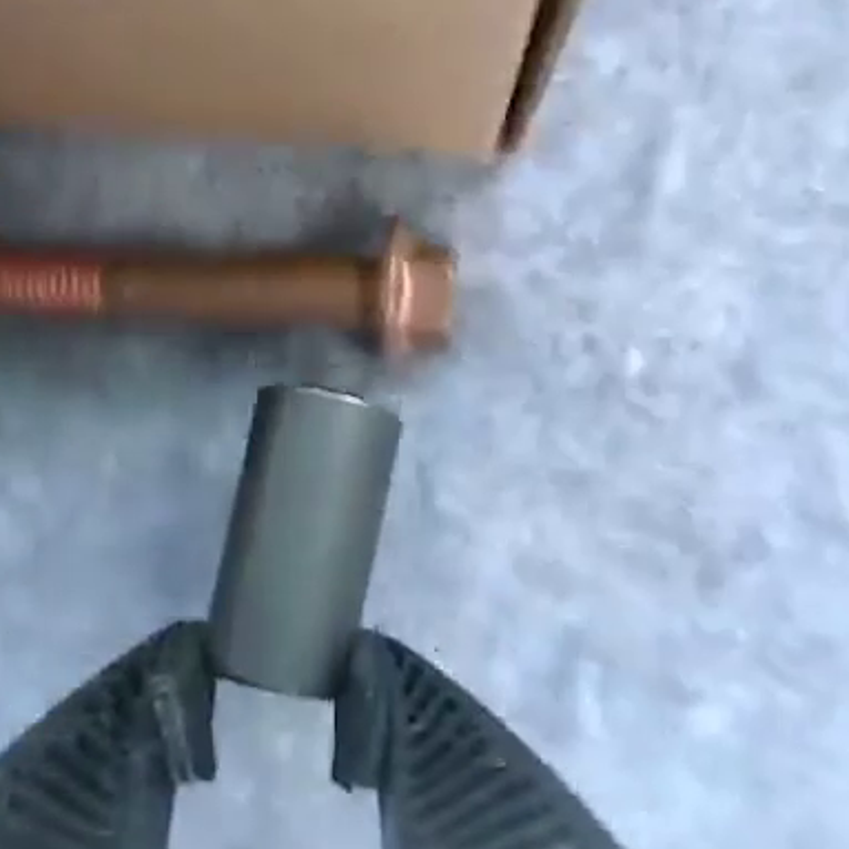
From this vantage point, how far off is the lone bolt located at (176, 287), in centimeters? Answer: The lone bolt located at (176, 287) is at a depth of 13.6 cm.
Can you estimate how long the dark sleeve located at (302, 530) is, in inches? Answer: The physical length of the dark sleeve located at (302, 530) comes to roughly 1.4 in.
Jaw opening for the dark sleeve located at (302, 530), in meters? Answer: The dark sleeve located at (302, 530) is approximately 0.017 m in width.
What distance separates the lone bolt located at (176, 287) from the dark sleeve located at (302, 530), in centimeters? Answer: A straight line from the lone bolt located at (176, 287) to the dark sleeve located at (302, 530) would be 4.3 cm long.
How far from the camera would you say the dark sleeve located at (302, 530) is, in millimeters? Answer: In this image, the depth of the dark sleeve located at (302, 530) is roughly 115 mm.
